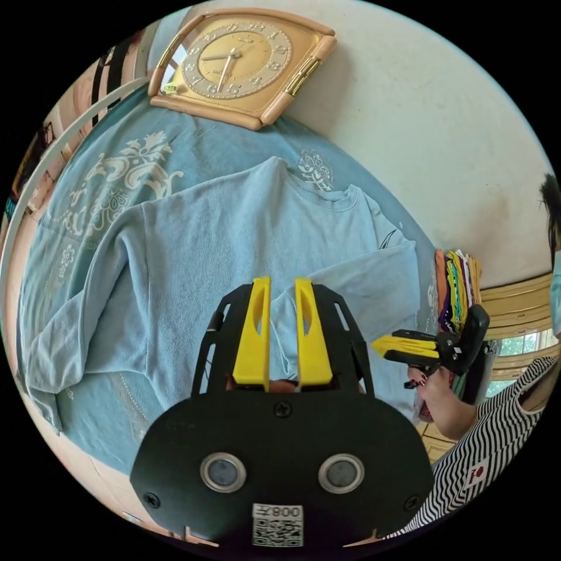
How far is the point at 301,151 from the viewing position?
395mm

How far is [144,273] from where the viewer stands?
209mm

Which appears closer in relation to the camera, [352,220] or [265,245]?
[265,245]

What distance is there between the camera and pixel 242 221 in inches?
11.62

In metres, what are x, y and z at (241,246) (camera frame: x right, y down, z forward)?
(-0.077, -0.072, 0.290)

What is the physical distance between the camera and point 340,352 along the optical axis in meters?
0.071

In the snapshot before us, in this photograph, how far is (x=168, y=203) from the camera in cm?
24.2

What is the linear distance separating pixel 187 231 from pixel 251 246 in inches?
4.76

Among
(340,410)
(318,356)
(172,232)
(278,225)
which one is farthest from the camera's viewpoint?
(278,225)

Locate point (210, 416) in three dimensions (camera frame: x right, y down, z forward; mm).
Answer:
(-26, 46, 43)

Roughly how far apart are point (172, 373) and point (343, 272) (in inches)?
16.56

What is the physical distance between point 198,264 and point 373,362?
0.509m

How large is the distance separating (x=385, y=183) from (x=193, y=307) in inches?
35.42

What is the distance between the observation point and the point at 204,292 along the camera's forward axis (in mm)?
257

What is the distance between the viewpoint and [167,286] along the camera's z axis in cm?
23.0

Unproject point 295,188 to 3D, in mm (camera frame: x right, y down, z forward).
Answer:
(30, -241, 363)

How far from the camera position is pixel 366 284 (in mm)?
427

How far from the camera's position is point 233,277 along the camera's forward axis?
279 millimetres

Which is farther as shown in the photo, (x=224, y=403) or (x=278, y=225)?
(x=278, y=225)

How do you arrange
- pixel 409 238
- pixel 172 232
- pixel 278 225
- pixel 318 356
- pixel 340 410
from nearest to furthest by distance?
pixel 340 410 → pixel 318 356 → pixel 172 232 → pixel 278 225 → pixel 409 238

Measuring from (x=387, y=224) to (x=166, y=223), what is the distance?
66.5 centimetres

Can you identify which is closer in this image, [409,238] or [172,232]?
[172,232]

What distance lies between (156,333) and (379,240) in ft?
2.073
